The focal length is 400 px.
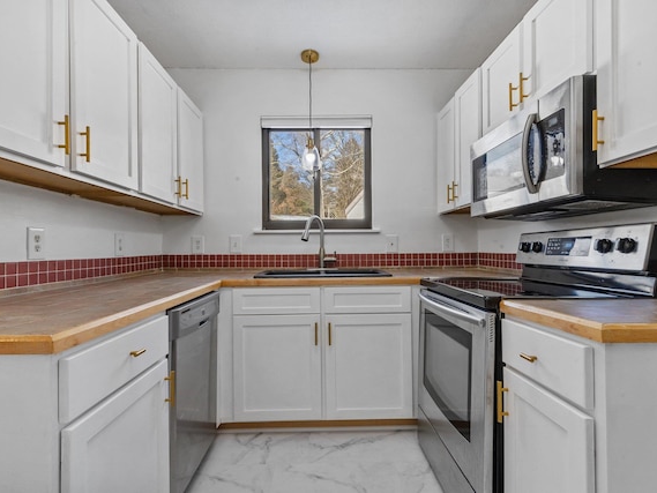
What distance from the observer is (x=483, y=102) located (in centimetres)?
203

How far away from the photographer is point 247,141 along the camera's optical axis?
275 cm

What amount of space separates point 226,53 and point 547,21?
182cm

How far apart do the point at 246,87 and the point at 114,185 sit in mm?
1480

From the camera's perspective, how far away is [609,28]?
46.3 inches

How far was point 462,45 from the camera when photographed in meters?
2.45

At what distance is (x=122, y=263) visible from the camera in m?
2.22

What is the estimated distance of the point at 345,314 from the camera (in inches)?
82.7

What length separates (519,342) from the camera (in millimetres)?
1169

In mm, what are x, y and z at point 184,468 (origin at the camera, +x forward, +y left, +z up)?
(1518, 542, -833)

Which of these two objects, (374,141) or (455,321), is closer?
(455,321)

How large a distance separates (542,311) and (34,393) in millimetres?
1173

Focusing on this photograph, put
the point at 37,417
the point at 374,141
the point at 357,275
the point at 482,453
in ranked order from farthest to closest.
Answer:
1. the point at 374,141
2. the point at 357,275
3. the point at 482,453
4. the point at 37,417

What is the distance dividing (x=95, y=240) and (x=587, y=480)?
2.09m

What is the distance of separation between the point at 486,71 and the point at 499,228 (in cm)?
94

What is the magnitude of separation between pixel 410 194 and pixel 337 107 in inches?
30.4

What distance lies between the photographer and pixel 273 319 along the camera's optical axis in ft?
6.84

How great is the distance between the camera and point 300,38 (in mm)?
2336

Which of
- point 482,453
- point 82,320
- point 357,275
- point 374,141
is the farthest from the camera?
point 374,141

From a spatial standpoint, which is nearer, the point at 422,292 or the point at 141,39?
the point at 422,292

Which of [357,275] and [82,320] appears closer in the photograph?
[82,320]

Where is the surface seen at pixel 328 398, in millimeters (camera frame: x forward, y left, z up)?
(2098, 0, -792)

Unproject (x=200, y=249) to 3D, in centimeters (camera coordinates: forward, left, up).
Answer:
(275, 87, -2)
